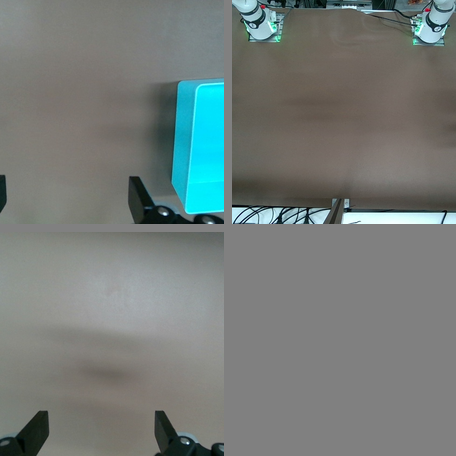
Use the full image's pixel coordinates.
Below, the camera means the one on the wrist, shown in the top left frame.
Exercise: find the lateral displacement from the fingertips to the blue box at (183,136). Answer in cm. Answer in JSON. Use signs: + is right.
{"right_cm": 25.4}

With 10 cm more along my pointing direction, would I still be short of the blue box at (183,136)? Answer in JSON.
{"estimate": true}

